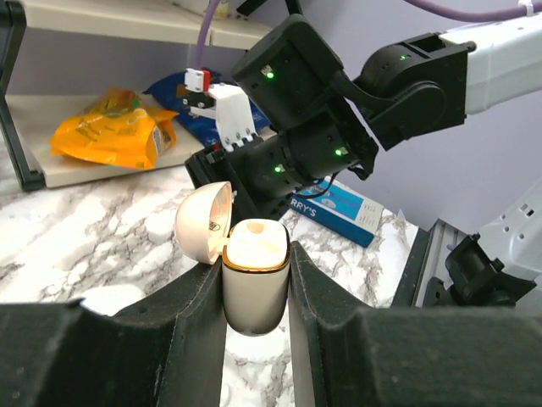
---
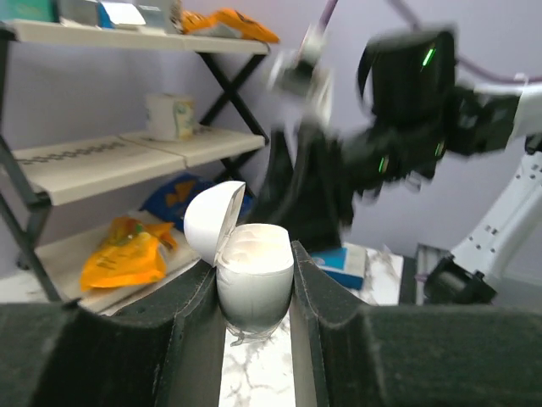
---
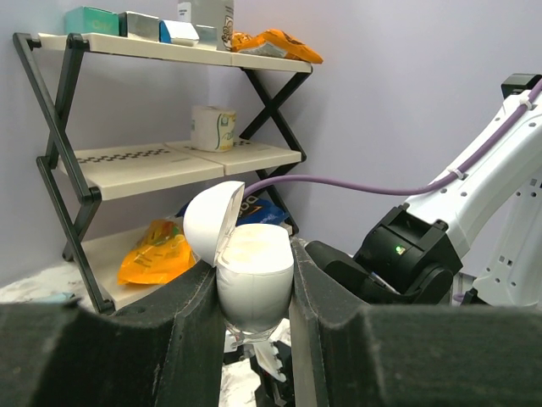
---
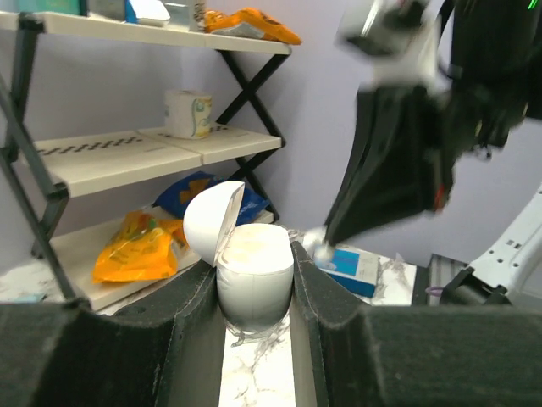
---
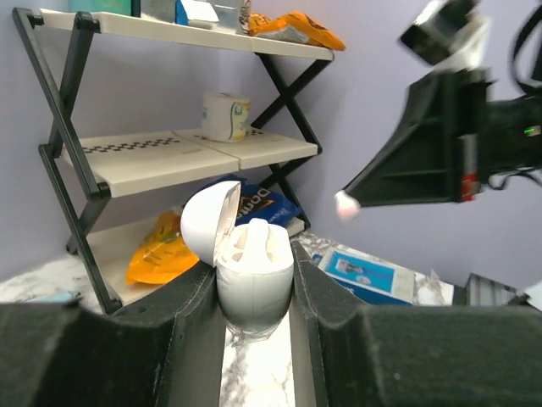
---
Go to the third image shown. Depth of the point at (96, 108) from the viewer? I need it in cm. 68.5 cm
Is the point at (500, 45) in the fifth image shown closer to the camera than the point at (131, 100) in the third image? Yep
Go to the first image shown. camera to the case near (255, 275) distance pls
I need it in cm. 10.0 cm
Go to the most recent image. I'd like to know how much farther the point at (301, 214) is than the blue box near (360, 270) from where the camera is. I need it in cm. 18.3 cm
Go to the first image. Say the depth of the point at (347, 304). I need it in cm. 7.9 cm
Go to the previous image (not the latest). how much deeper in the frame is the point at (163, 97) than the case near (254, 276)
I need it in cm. 74.8 cm
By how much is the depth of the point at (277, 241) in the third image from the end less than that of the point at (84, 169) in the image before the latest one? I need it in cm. 38.9 cm
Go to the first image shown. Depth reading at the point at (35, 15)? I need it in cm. 33.6 cm
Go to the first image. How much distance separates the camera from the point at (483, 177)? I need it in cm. 65.3 cm
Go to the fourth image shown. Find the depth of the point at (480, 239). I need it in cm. 74.4 cm
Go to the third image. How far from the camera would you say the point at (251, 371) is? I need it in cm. 48.6 cm
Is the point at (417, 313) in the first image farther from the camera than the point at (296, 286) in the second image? Nope
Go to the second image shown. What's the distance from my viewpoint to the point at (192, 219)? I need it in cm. 10.1 cm
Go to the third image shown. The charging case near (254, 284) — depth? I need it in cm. 9.7 cm
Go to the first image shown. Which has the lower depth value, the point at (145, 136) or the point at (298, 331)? The point at (298, 331)
